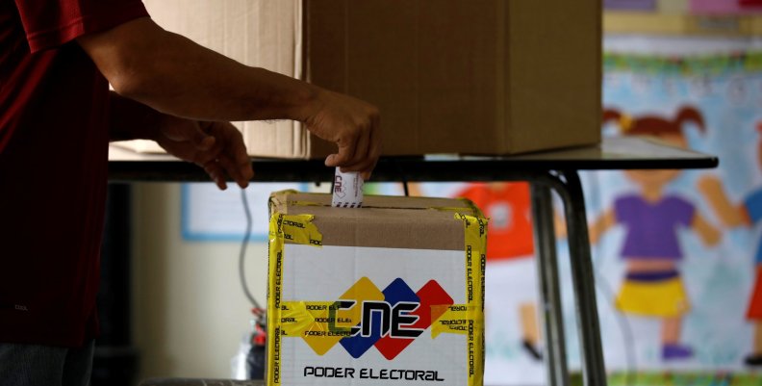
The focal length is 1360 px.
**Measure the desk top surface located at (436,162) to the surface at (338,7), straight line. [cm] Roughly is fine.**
32

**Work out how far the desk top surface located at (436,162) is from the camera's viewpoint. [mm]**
2344

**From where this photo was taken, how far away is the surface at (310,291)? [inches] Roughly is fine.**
71

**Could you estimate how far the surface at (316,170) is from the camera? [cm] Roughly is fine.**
234

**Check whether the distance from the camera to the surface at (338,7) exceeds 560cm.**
No

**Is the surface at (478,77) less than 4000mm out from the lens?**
Yes

